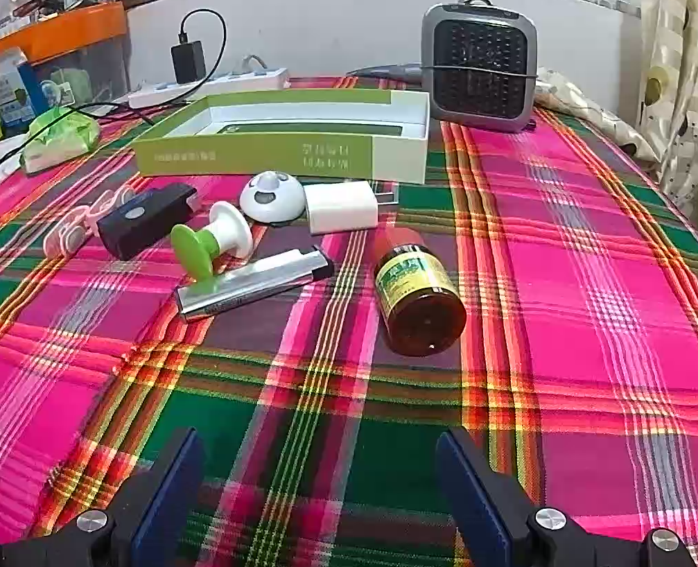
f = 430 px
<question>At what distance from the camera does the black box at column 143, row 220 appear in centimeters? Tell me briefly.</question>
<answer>Close to 23.1 centimetres.</answer>
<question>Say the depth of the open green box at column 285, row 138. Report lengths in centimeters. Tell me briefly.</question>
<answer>29.2 centimetres or so.</answer>
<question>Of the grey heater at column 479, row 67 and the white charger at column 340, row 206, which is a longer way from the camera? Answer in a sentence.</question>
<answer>My answer is the grey heater.</answer>
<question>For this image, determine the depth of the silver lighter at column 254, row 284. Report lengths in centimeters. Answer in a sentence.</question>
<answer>Its depth is about 19.7 centimetres.</answer>
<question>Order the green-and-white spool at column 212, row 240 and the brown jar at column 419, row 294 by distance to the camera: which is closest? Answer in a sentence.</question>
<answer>The closer one is the brown jar.</answer>
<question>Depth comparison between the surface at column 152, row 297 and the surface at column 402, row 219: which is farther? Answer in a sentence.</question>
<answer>That would be the surface at column 402, row 219.</answer>
